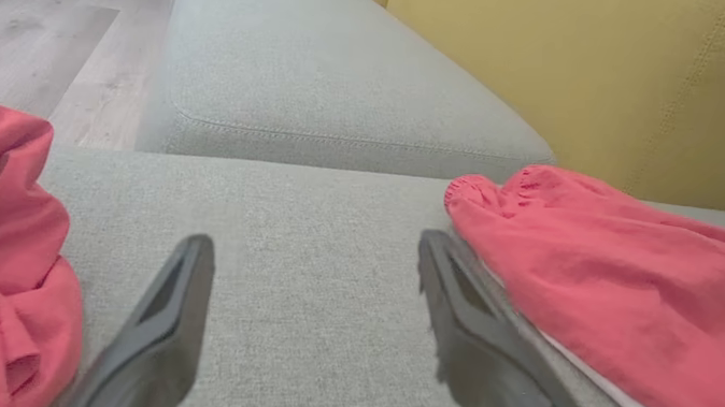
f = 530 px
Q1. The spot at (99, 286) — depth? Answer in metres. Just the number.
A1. 0.256

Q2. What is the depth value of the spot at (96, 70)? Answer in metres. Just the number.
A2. 1.480

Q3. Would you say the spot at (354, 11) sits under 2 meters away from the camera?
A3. yes

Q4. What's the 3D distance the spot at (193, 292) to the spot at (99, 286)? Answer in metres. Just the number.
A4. 0.202

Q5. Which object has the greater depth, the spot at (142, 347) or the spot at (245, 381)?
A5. spot at (245, 381)

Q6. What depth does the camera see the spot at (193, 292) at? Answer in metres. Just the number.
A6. 0.086

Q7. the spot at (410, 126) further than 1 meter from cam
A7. no

